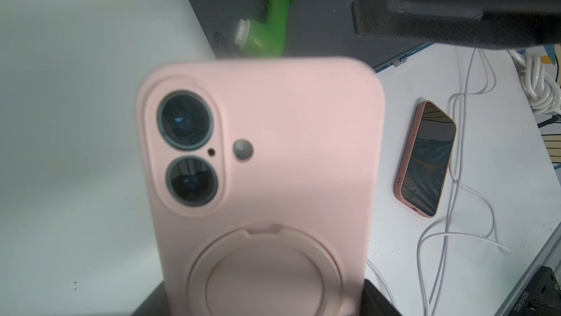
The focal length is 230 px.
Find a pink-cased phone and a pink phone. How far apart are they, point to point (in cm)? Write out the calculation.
Pink-cased phone: at (261, 206), depth ≈ 7.4 cm
Pink phone: at (426, 158), depth ≈ 32.1 cm
Offset across the image ≈ 23.0 cm
Depth offset = 32.1 - 7.4 = 24.7 cm
Straight-line distance = √(offset across the image² + depth offset²) = √(23.0² + 24.7²) = 33.8 cm
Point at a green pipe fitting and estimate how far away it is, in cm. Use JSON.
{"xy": [259, 37], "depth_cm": 18.8}
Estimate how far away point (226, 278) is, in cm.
7.9
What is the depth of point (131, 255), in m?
0.20
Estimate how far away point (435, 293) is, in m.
0.31
